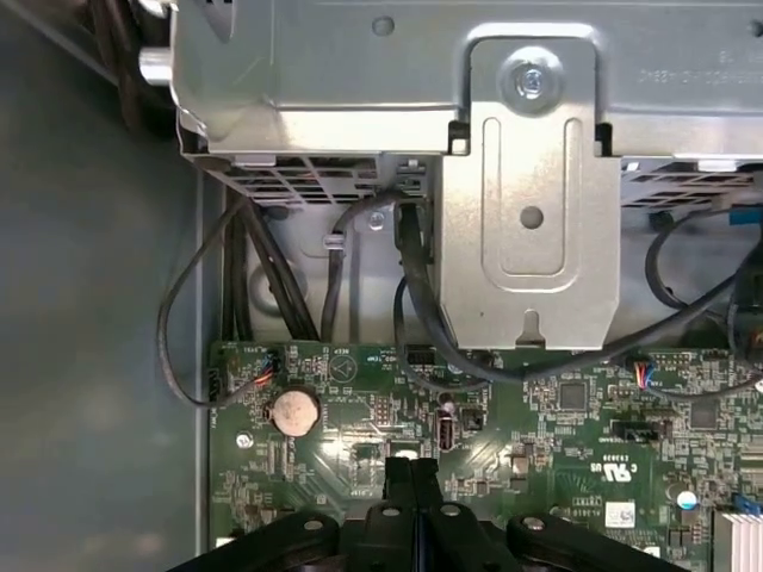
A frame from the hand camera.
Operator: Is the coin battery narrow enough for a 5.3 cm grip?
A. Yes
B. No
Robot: A
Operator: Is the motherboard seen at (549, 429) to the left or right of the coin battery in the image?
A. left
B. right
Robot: B
